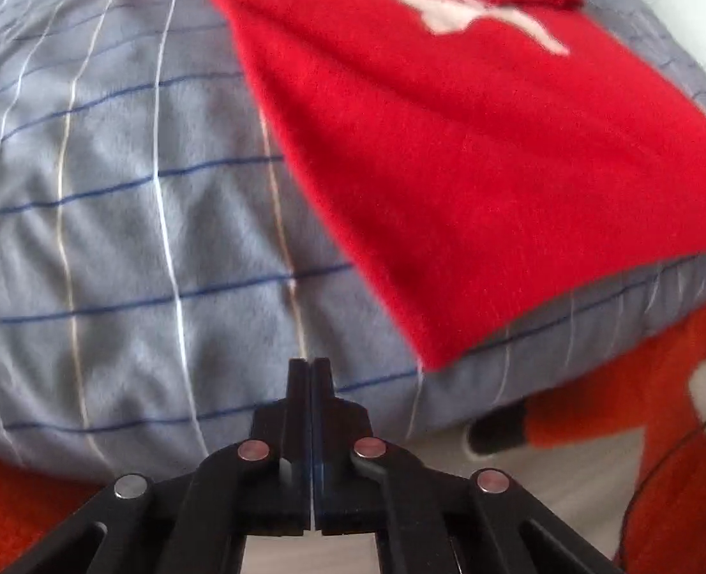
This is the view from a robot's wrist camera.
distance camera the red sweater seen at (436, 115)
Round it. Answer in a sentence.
Relative to the camera, the red sweater seen at (436, 115) sits at a depth of 17 centimetres.
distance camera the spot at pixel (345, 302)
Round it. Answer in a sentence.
Relative to the camera, the spot at pixel (345, 302) sits at a depth of 16 centimetres.
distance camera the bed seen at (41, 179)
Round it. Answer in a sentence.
Relative to the camera, the bed seen at (41, 179) sits at a depth of 13 centimetres.
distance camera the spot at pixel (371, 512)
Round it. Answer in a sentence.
Relative to the camera, the spot at pixel (371, 512) sits at a depth of 7 centimetres.
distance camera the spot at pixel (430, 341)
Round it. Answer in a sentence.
Relative to the camera, the spot at pixel (430, 341) sits at a depth of 16 centimetres.
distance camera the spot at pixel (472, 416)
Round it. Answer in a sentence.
Relative to the camera, the spot at pixel (472, 416) sits at a depth of 20 centimetres.
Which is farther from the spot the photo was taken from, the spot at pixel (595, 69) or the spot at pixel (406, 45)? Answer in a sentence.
Out of the spot at pixel (595, 69) and the spot at pixel (406, 45), the one further from the camera is the spot at pixel (595, 69).
